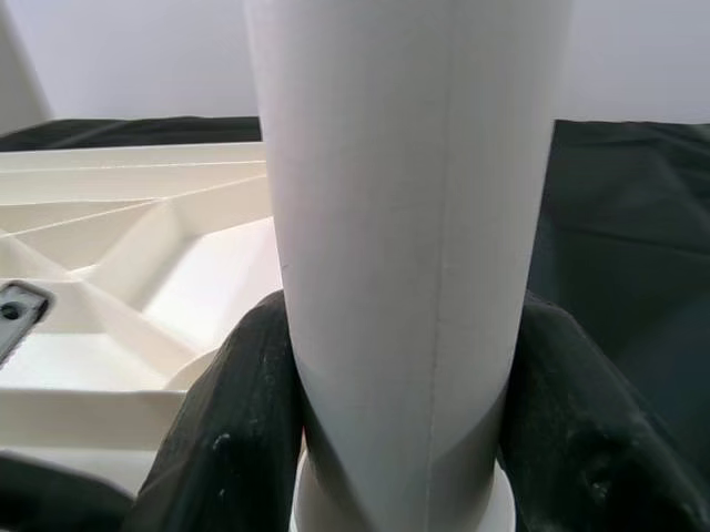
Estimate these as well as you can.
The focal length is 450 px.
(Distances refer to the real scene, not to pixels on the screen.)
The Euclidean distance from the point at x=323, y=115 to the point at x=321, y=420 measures 4.4 centimeters.
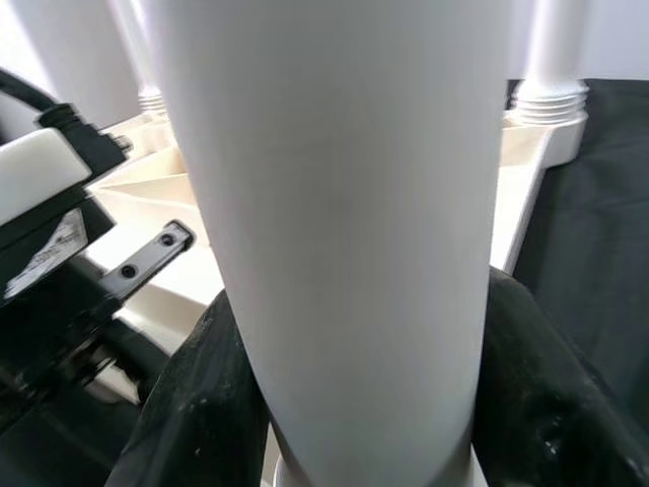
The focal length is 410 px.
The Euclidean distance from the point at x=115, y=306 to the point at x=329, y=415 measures 11.9 centimeters.
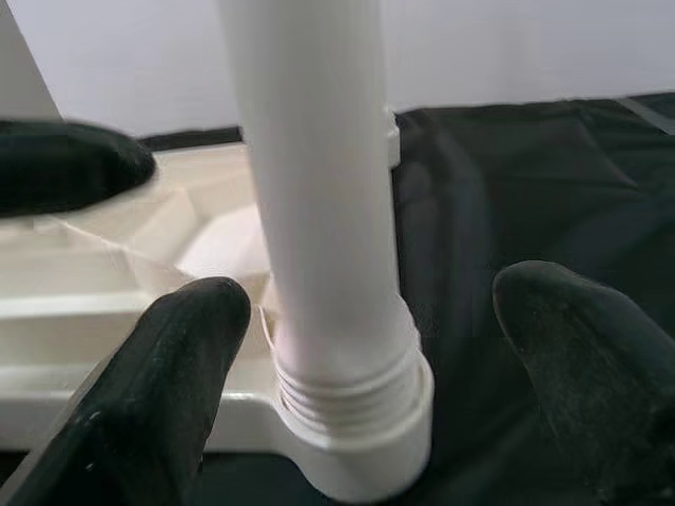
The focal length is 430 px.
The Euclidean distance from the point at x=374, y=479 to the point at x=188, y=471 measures 9.5 centimeters.
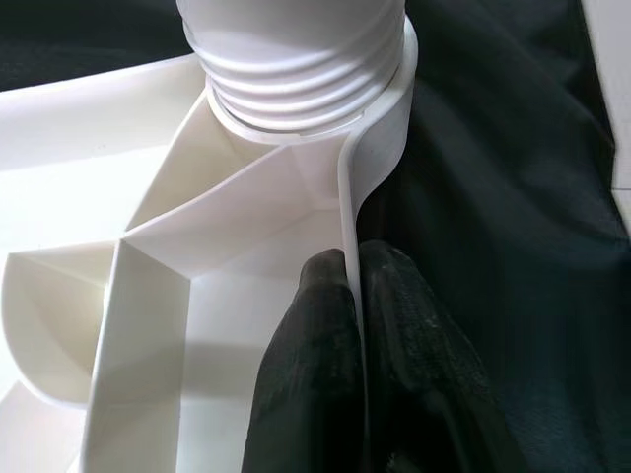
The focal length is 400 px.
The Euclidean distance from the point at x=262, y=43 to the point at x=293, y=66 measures 0.8 centimeters.
